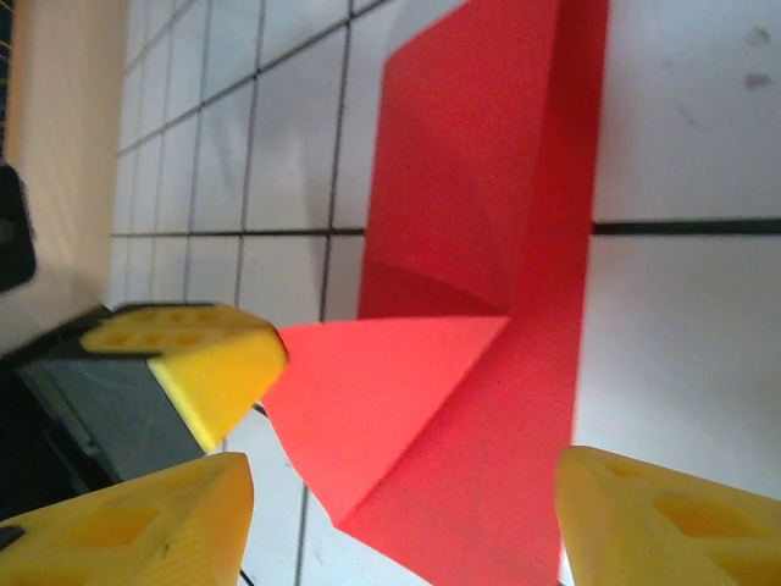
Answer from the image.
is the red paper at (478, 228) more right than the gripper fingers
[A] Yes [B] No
A

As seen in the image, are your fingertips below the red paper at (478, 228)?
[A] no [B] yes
B

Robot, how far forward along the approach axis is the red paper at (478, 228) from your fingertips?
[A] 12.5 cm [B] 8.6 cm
B

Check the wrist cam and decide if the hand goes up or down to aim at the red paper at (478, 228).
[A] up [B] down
A

